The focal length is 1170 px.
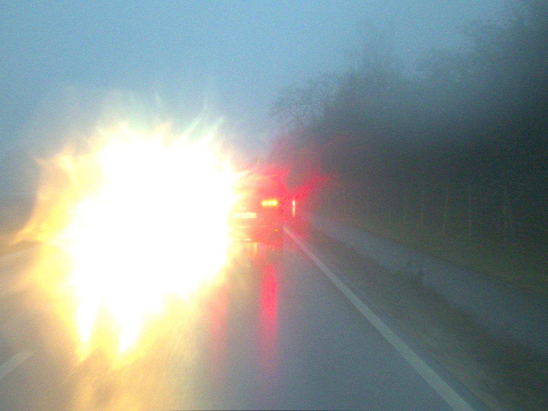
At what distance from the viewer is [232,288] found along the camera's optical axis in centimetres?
2461

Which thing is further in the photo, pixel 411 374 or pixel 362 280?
pixel 362 280

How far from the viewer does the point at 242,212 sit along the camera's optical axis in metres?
24.7

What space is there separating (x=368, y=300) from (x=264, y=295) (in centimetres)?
927

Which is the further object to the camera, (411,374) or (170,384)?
(411,374)

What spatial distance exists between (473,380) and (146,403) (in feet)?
9.67

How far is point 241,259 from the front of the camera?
24.7 meters

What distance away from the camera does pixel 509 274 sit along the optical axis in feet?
74.8

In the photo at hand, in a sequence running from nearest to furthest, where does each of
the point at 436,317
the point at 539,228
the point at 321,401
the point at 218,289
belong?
the point at 321,401 < the point at 436,317 < the point at 218,289 < the point at 539,228

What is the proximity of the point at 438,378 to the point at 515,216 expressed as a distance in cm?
2368

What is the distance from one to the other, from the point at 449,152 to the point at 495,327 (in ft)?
90.7

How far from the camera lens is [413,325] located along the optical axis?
13.4m

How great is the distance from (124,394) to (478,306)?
19.1 ft

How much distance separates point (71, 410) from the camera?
802 centimetres

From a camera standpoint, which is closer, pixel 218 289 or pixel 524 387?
pixel 524 387

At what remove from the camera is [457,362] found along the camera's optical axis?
10644 mm

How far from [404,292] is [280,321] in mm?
7170

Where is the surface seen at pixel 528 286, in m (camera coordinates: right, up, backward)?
(4.46, -1.40, -20.60)

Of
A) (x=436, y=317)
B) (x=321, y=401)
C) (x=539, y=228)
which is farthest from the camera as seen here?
(x=539, y=228)

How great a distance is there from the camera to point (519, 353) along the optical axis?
10613 millimetres

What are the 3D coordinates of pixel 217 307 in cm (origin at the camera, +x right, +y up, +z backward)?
(-119, -213, -2467)

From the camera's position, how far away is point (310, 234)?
2474cm

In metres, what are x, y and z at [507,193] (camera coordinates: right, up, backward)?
(6.65, 0.33, -33.56)
